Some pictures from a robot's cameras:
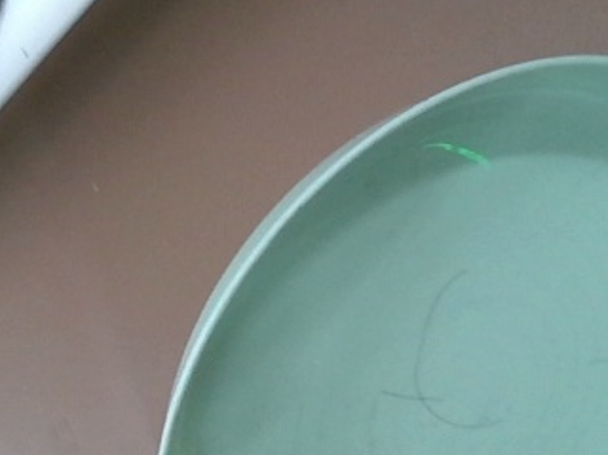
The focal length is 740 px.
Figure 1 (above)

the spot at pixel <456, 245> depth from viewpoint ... 183 millimeters.
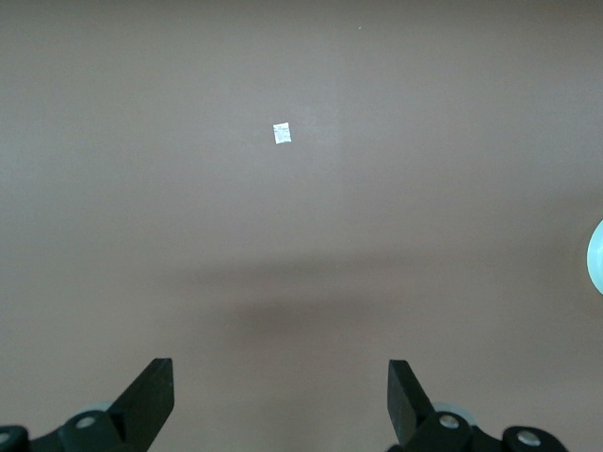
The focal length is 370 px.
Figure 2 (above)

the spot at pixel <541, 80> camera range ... 566 millimeters.
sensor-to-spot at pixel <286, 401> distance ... 625 millimeters.
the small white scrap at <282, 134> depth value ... 567 millimeters.
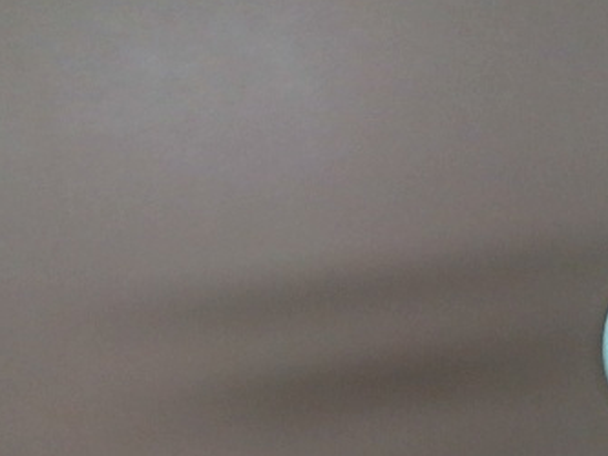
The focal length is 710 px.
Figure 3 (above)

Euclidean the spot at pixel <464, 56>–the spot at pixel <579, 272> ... 186 millimeters.
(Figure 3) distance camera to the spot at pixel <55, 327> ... 543 millimeters.
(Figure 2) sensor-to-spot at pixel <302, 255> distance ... 592 millimeters.
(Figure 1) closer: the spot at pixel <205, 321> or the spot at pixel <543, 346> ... The spot at pixel <205, 321>.
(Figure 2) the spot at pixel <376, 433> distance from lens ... 637 millimeters.
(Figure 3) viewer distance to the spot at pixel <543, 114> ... 541 millimeters.
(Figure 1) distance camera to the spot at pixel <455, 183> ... 174 millimeters.
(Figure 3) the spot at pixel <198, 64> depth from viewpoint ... 528 millimeters.
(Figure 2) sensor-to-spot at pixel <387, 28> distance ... 550 millimeters.
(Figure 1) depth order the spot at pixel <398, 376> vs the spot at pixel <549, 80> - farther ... The spot at pixel <398, 376>.
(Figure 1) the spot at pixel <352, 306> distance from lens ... 177 millimeters.
